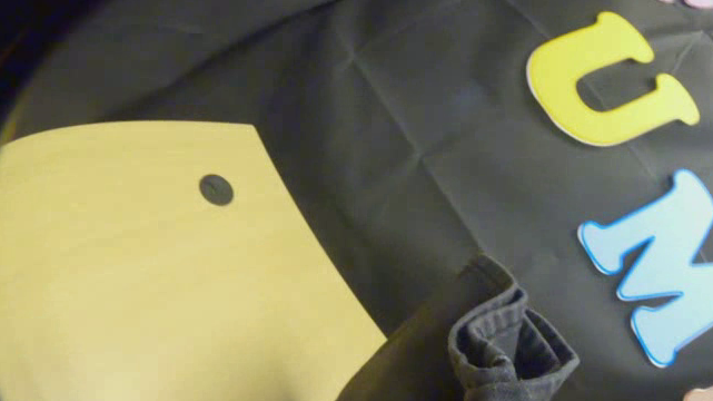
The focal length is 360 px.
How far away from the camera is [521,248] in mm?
579

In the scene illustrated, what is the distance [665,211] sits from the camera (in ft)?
1.468

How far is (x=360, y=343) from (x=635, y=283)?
50.0cm

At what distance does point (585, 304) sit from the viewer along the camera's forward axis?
501mm

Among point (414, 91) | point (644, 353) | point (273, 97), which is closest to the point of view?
point (644, 353)

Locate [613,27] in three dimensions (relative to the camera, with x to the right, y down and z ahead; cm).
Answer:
(45.5, -45.9, 51.9)

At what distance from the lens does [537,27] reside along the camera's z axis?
62.0 cm

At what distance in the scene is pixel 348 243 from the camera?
0.784m

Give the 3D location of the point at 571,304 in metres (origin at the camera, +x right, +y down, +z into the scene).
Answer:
(0.378, 0.206, 0.515)

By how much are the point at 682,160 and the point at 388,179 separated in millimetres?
591

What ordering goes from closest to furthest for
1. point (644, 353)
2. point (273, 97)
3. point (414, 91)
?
point (644, 353)
point (414, 91)
point (273, 97)

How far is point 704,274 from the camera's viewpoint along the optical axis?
387mm

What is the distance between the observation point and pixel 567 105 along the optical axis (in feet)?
1.860

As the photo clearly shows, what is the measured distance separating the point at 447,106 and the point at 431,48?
19.7 centimetres

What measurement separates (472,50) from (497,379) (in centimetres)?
78.4

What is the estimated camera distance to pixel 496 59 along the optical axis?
26.08 inches

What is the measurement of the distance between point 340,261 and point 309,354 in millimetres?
373

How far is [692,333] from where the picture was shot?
37.8cm

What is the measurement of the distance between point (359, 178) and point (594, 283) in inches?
21.46

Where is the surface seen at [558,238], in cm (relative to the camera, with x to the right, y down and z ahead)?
(35.5, 6.9, 54.5)

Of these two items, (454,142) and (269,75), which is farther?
(269,75)

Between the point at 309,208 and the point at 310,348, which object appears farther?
the point at 309,208
